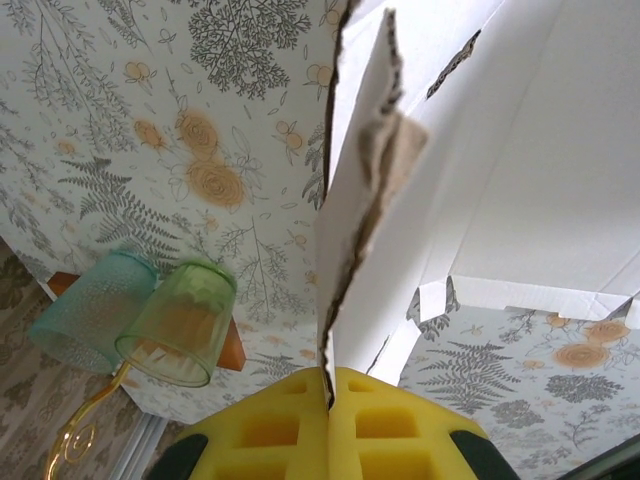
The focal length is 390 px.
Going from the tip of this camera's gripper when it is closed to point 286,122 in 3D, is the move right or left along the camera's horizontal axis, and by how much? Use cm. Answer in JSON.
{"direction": "left", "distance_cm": 2.4}

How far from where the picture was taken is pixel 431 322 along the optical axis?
0.35 m

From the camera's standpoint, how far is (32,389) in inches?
20.42

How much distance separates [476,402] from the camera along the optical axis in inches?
17.24

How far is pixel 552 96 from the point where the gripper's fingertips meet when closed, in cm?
18.5

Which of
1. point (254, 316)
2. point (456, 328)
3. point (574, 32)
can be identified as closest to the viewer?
point (574, 32)

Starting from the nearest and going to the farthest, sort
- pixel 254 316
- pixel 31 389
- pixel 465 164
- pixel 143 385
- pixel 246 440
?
pixel 246 440 < pixel 465 164 < pixel 254 316 < pixel 31 389 < pixel 143 385

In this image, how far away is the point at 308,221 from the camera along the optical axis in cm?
29.7

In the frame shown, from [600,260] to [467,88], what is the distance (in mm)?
163

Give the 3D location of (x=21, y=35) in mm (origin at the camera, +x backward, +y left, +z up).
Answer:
(-239, 187, 126)

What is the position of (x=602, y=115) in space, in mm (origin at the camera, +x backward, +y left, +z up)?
(-195, -141, 63)

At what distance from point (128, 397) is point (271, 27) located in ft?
2.52

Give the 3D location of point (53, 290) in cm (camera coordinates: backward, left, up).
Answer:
(-44.6, 31.2, -5.9)

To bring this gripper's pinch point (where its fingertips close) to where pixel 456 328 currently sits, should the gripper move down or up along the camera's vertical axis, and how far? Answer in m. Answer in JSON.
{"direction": "down", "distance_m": 0.044}

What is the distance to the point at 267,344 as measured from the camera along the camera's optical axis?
1.478ft

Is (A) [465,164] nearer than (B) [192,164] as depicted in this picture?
Yes

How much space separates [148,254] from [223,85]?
209mm

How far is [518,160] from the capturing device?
21.9 cm

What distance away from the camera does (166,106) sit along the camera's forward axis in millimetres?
252

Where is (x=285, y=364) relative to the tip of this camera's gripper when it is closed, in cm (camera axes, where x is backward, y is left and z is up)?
(-38.5, 4.7, -11.7)

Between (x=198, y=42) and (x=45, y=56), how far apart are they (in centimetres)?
11.1

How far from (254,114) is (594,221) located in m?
0.22

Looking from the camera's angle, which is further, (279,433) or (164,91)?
(164,91)

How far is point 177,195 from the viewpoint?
0.31 m

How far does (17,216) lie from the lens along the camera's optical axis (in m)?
0.38

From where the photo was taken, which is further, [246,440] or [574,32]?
[574,32]

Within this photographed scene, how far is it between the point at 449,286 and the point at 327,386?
0.839ft
